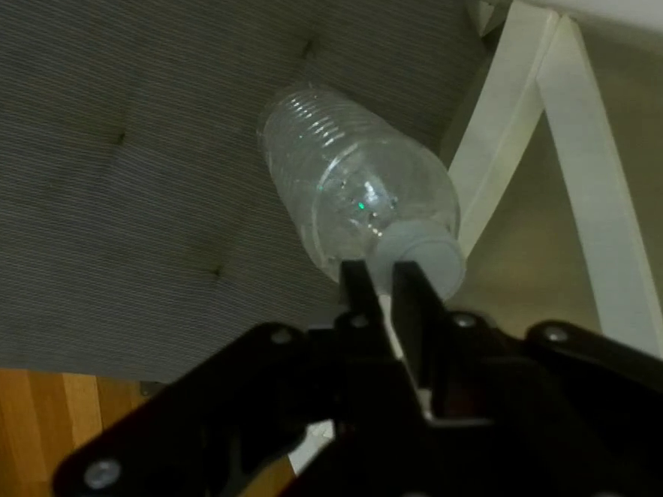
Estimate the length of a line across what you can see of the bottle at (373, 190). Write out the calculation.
True size ~ 6.0 cm
Opposite edges: (296, 227), (438, 159)
Apparent size = sqrt((438 - 296)**2 + (227 - 159)**2) = 157 px
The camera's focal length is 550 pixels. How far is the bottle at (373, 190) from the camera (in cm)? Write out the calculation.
Distance = focal length * true size / apparent size = 550 * 6.0 / 157 = 21.0 cm
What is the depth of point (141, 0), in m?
0.301
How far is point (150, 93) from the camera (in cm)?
32.7
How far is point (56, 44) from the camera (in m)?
0.305
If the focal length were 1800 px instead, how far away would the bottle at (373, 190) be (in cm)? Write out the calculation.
Distance = focal length * true size / apparent size = 1800 * 6.0 / 157 = 68.8 cm
